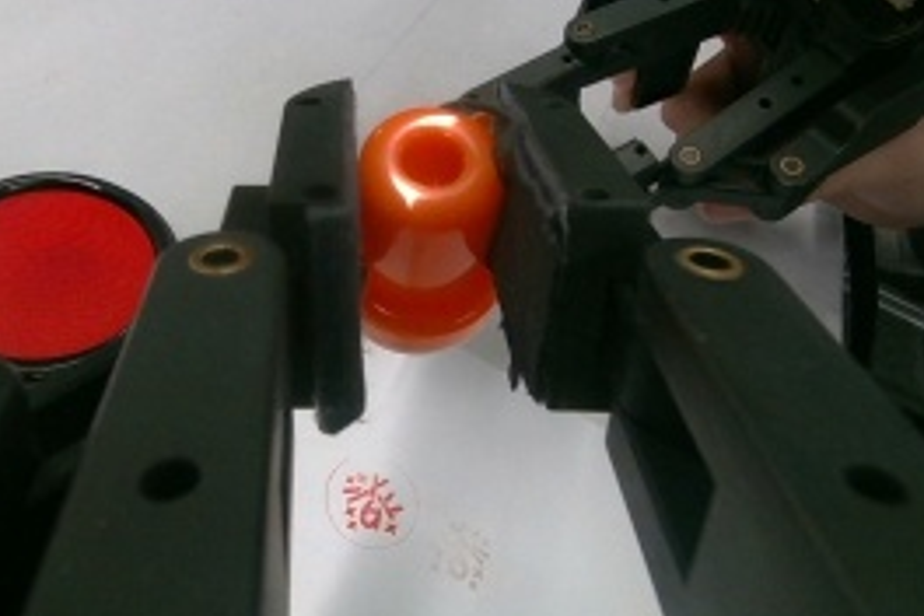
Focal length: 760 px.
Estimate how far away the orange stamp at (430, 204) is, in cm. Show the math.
Actual span ≈ 3.3 cm
Endpoints: (428, 106), (434, 348)
Span in pixels = √((434 - 428)² + (348 - 106)²) = 242 px
Depth = focal length · actual span / span in pixels = 760 · 3.3 / 242 = 10.4 cm
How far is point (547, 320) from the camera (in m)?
0.081
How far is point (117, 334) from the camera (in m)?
0.191
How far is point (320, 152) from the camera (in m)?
0.087
